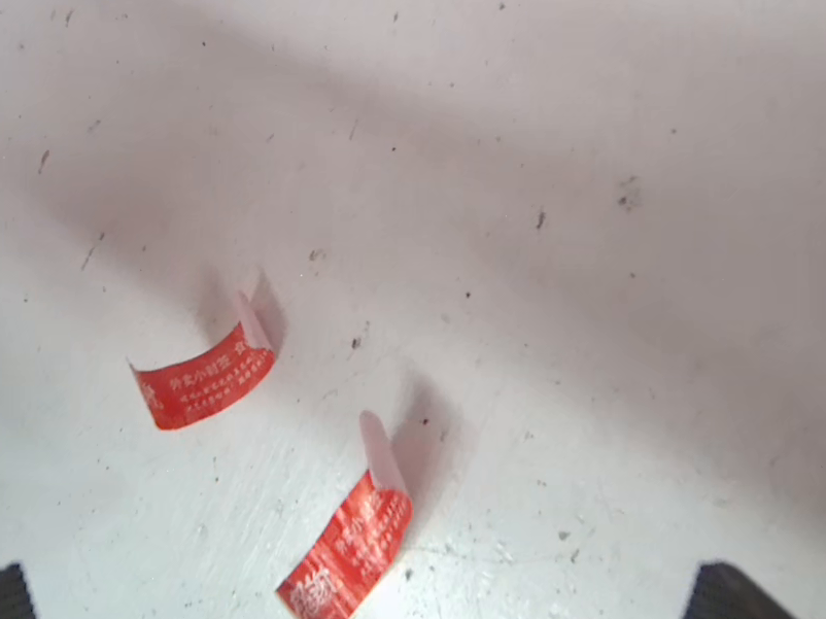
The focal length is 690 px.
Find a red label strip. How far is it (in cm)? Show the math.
Location: (187, 390)
Opposite edges: (147, 403), (272, 351)
Size in pixels = sqrt((272 - 147)^2 + (403 - 351)^2) = 135 px
Actual size: about 4.2 cm
Distance = focal length * actual size / size in pixels = 690 * 4.2 / 135 = 21.5 cm
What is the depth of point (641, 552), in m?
0.166
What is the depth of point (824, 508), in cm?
14.9
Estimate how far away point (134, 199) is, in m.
0.281
